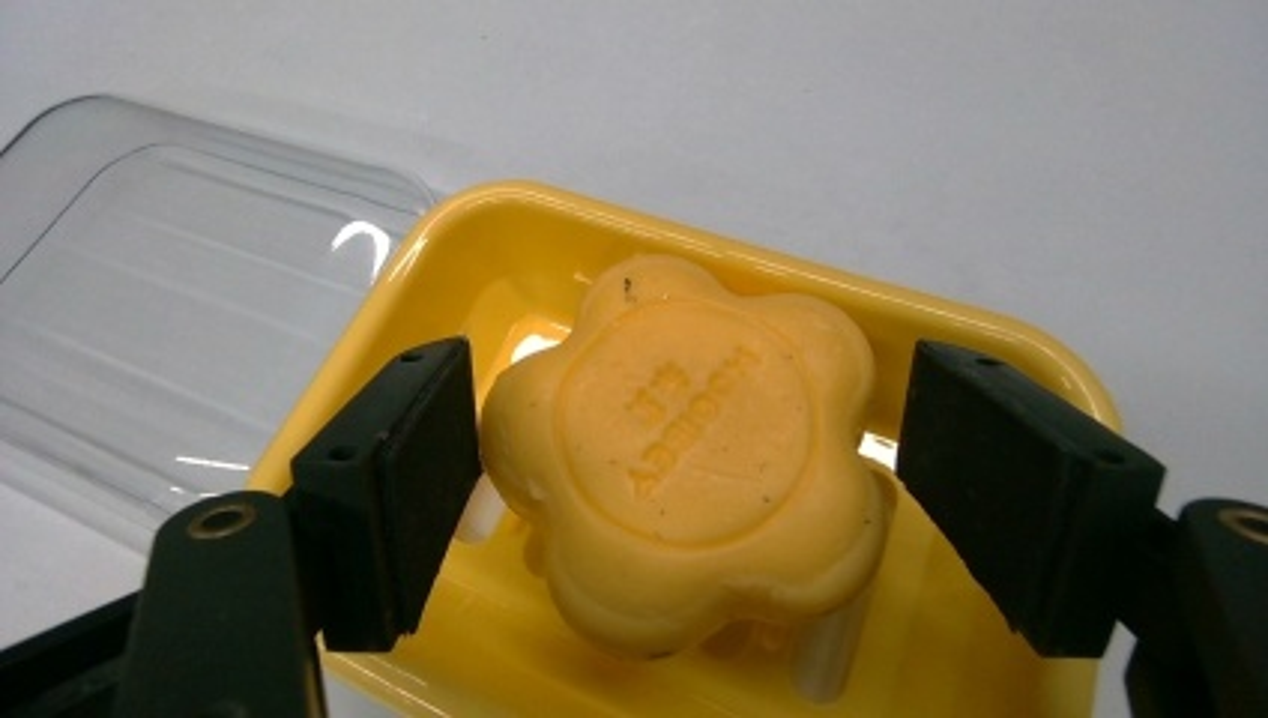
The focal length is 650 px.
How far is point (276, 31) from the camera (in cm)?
21.6
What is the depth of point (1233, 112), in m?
0.162
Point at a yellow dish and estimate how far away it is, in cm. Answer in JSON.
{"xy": [500, 261], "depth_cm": 13.8}
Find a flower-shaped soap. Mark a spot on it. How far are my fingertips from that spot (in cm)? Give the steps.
Where the fingertips would meet: at (683, 408), depth ≈ 11.2 cm
Flower-shaped soap: at (671, 429), depth ≈ 9.4 cm
Forward = object depth - fingertip depth = 9.4 - 11.2 = -1.8 cm
Right of the fingertips ≈ -0.3 cm
Down from the fingertips ≈ 0.2 cm
Total distance = √(forward² + right² + down²) = √((-1.8)² + (-0.3)² + 0.2²) = 1.8 cm
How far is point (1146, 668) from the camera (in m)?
0.063
